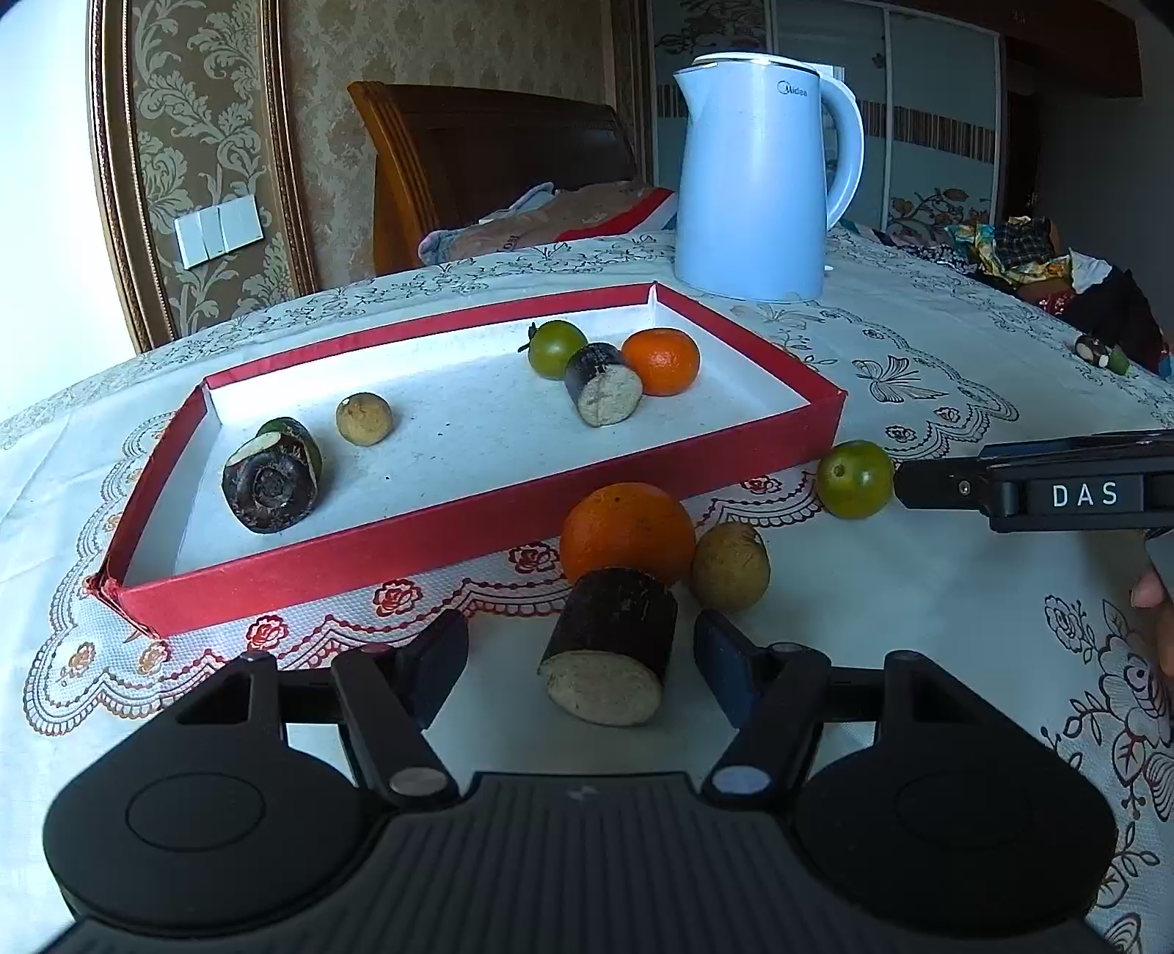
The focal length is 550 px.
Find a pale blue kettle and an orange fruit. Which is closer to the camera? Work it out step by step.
Pale blue kettle: at (756, 177), depth ~ 40.1 cm
Orange fruit: at (624, 529), depth ~ 16.1 cm
Depths: 16.1 < 40.1
Answer: orange fruit
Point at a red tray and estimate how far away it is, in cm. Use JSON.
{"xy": [470, 507], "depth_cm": 18.0}
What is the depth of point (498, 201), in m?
1.355
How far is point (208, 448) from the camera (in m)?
0.269
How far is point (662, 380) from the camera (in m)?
0.283
